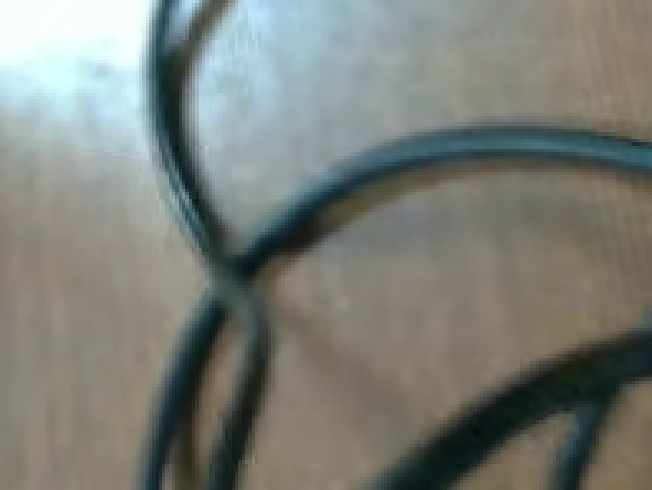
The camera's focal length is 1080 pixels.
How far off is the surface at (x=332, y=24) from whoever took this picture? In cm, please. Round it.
23
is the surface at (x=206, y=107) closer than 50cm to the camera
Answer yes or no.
yes
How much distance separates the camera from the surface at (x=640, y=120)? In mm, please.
194
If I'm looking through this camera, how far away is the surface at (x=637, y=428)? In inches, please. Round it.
7
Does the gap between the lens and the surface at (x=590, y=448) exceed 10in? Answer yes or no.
no
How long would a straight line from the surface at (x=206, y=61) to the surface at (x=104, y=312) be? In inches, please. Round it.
2
